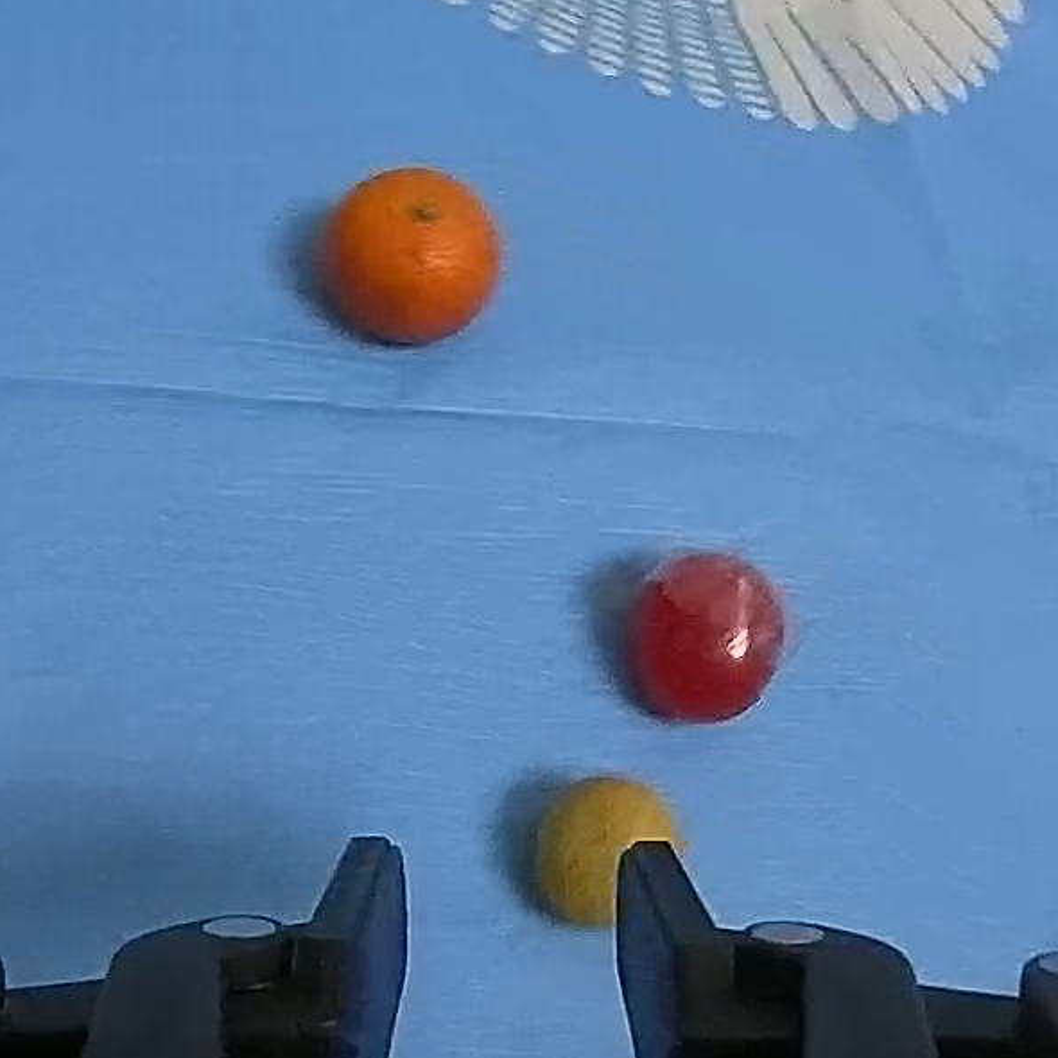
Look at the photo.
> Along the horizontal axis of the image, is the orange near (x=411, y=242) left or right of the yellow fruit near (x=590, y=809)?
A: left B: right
A
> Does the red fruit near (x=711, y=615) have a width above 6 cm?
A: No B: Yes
A
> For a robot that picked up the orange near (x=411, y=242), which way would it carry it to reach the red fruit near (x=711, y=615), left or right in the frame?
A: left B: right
B
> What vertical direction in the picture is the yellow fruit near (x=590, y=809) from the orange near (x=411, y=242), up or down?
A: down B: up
A
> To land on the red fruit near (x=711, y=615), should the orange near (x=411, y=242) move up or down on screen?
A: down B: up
A
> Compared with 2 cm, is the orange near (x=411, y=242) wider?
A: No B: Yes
B
